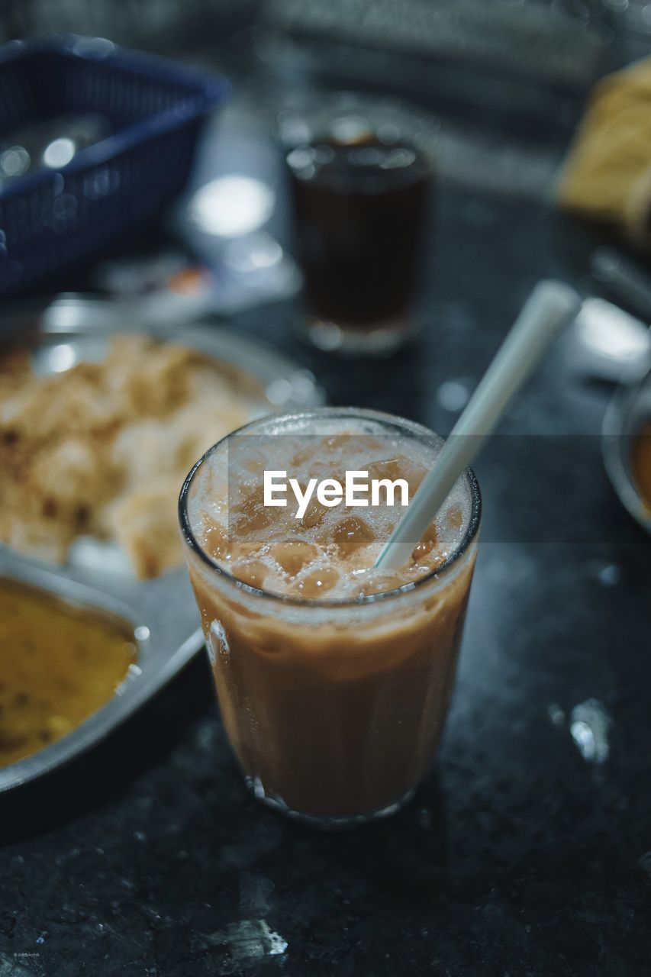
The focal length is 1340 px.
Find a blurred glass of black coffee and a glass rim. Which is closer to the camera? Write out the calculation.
Blurred glass of black coffee: at (359, 216), depth ≈ 62.5 cm
Glass rim: at (330, 601), depth ≈ 35.5 cm
Comparison: 35.5 < 62.5
Closer: glass rim
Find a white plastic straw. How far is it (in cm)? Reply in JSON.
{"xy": [485, 411], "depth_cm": 35.5}
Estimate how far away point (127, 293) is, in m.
0.715
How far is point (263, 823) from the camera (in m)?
0.435
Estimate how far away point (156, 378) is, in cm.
58.7
